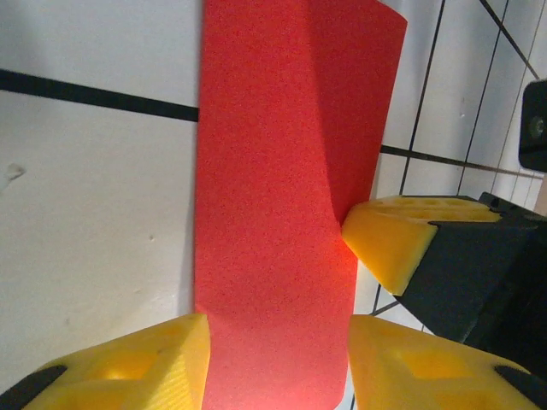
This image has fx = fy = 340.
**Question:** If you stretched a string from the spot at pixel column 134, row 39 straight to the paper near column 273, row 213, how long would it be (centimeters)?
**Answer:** Approximately 7.1 cm.

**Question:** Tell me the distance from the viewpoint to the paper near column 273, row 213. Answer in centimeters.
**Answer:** About 12.6 cm from the camera.

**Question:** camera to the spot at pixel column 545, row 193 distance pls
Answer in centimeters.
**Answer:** 57.3 cm, roughly.

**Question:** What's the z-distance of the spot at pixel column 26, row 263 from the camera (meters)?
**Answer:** The spot at pixel column 26, row 263 sits about 0.075 m away.

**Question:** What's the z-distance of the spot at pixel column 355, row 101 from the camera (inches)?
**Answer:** Roughly 5.6 in.

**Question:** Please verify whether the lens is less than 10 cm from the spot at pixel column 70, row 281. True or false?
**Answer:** True.

